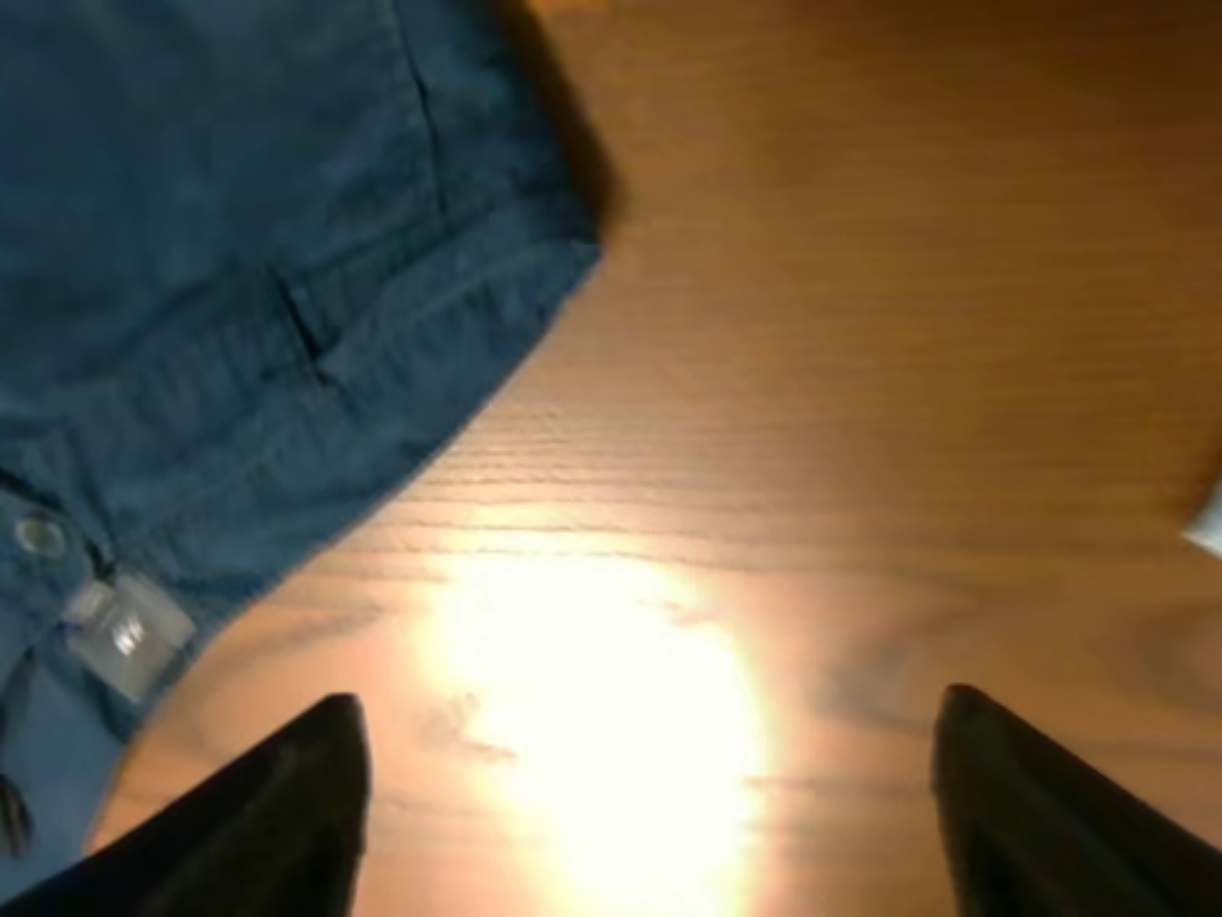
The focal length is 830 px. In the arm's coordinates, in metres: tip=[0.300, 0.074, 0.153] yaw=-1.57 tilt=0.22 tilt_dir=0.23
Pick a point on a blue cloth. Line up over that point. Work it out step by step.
Blue cloth: at (220, 240)
Where the gripper would land: (674, 454)
Gap right in the picture ≈ -0.138 m
Gap up in the picture ≈ 0.064 m
Picture right, in the arm's axes = (cos(yaw), sin(yaw)) = (cos(-1.57), sin(-1.57)) = (0.001, -1.000)
Picture up, in the arm's axes = (-sin(yaw), cos(yaw)) = (1.000, 0.001)
Move = gap right * picture right + gap up * picture up = -0.138 * (0.001, -1.000) + 0.064 * (1.000, 0.001) = (0.064, 0.138) m
New position = tip + move = (0.300, 0.074) + (0.064, 0.138) = (0.364, 0.212) m
Distance to move = sqrt(0.064^2 + 0.138^2) = 0.152 m
Lined up before moving (within 0.02 m)? 0.152 >= 0.02, so no
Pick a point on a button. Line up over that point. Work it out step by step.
Button: at (36, 533)
Where the gripper would land: (674, 454)
Gap right in the picture ≈ -0.215 m
Gap up in the picture ≈ -0.032 m
Picture right, in the arm's axes = (cos(yaw), sin(yaw)) = (cos(-1.57), sin(-1.57)) = (0.001, -1.000)
Picture up, in the arm's axes = (-sin(yaw), cos(yaw)) = (1.000, 0.001)
Move = gap right * picture right + gap up * picture up = -0.215 * (0.001, -1.000) + (-0.032) * (1.000, 0.001) = (-0.032, 0.215) m
New position = tip + move = (0.300, 0.074) + (-0.032, 0.215) = (0.268, 0.289) m
Distance to move = sqrt((-0.032)^2 + 0.215^2) = 0.217 m
Lined up before moving (within 0.02 m)? 0.217 >= 0.02, so no
